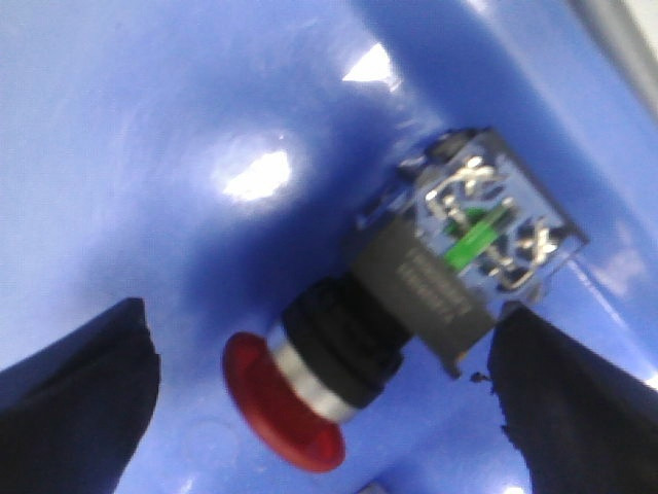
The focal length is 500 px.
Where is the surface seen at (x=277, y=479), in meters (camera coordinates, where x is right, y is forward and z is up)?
(-0.015, 0.144, -0.072)

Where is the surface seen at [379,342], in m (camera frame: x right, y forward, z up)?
(0.010, 0.105, -0.025)

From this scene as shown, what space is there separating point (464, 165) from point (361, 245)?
0.083 ft

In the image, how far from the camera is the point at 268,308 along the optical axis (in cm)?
13.3

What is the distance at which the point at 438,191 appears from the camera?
0.320 ft

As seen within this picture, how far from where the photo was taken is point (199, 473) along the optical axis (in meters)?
0.143

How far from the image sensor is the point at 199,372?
13.7cm

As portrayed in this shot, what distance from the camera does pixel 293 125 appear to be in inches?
4.82

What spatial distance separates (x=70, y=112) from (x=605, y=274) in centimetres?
13.5

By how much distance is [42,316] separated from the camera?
13.4cm

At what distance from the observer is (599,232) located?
0.112m

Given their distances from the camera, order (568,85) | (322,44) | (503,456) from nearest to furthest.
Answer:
1. (568,85)
2. (322,44)
3. (503,456)

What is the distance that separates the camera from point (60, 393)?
0.071m

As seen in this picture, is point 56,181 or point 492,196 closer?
point 492,196

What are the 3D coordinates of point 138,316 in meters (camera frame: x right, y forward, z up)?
(-0.036, 0.096, -0.017)

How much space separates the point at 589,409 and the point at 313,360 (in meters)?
0.051

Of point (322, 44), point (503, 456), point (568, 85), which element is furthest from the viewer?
point (503, 456)

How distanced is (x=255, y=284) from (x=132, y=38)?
6.6 cm

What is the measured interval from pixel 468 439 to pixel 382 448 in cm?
2.4

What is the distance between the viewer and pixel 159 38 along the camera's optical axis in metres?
0.119

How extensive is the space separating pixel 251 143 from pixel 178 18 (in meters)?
0.033

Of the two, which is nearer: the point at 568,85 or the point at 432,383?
the point at 568,85

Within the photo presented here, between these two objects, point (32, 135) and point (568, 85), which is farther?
point (32, 135)
